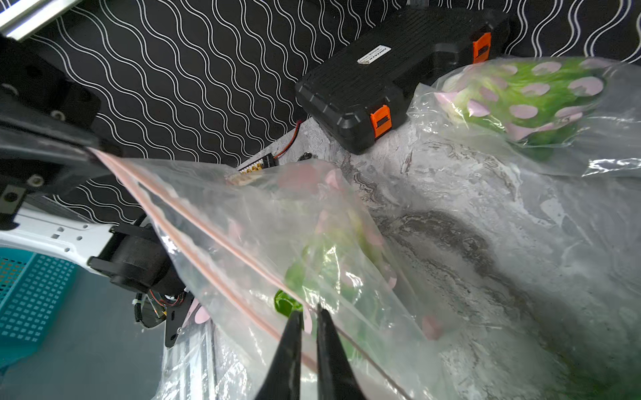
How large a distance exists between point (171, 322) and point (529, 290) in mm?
503

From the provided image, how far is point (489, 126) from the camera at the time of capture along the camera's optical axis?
0.25 meters

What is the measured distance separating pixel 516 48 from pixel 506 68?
0.785 feet

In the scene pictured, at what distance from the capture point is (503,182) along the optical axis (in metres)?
0.32

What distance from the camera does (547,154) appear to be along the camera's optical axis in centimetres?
23.3

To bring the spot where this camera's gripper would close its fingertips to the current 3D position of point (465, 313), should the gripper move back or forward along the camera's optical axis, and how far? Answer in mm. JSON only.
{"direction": "forward", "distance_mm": 156}

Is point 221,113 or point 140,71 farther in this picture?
point 221,113

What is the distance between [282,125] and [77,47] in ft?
1.38

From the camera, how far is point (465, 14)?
17.58 inches

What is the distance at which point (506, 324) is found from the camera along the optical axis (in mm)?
235

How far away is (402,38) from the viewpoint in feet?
1.61

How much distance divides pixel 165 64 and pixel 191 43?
0.07 meters

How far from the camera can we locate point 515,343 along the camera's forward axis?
0.23 meters

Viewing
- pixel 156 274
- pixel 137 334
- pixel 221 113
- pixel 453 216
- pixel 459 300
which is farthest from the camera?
pixel 221 113

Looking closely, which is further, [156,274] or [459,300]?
[156,274]

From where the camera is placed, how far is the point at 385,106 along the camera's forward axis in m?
0.40

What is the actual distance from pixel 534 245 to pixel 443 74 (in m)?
0.32

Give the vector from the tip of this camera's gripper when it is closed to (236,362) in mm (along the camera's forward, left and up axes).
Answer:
(218, 105, -167)

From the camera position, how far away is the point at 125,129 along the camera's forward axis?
1.630ft

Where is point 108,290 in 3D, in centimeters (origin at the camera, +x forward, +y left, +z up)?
(49.4, 44.7, -19.6)

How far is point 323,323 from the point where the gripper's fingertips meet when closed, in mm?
19

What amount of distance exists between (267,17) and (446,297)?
1.915ft

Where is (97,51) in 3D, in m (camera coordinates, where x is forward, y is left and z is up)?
(0.412, 0.393, 0.249)

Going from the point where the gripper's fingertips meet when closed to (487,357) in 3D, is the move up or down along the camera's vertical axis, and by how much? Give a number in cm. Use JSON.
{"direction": "down", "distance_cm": 10.2}

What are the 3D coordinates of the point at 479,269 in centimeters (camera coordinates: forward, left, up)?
(27.0, -20.3, -8.3)

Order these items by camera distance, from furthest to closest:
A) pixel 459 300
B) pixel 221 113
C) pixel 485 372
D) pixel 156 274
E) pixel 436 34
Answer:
pixel 221 113, pixel 436 34, pixel 156 274, pixel 459 300, pixel 485 372

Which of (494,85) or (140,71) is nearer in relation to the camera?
(494,85)
